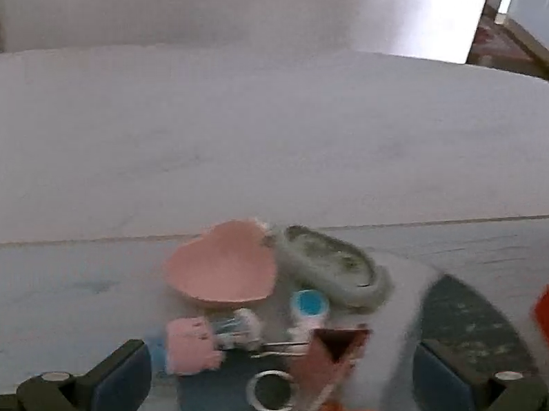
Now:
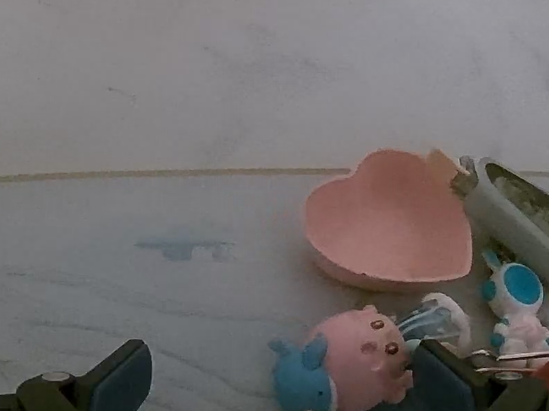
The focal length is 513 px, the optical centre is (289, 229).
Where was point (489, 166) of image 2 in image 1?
[291, 228]
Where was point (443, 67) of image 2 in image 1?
[298, 151]
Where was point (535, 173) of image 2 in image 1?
[353, 226]
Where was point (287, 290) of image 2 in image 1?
[157, 308]
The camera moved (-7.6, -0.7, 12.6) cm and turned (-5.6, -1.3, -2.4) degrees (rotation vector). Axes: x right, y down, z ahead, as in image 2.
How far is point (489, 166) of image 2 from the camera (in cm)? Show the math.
Same point in image 1: (291, 228)
Lens distortion: too large to triangulate
Estimated depth ≈ 21.5 cm
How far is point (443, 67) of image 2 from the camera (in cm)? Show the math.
Same point in image 1: (298, 151)
Lens distortion: too large to triangulate
Estimated depth ≈ 30.0 cm
